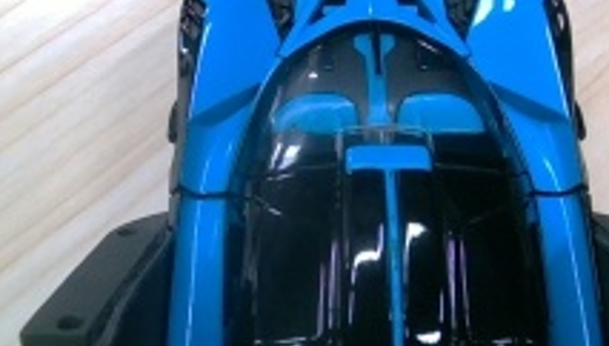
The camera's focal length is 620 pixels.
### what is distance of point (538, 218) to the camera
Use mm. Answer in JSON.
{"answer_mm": 81}

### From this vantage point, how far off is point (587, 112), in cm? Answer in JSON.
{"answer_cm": 14.2}

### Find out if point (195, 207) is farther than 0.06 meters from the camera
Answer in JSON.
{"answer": true}

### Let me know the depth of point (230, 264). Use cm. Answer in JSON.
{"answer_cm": 7.9}

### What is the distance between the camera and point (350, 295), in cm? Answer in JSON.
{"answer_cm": 7.2}

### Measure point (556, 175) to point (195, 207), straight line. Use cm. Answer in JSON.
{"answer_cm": 4.9}

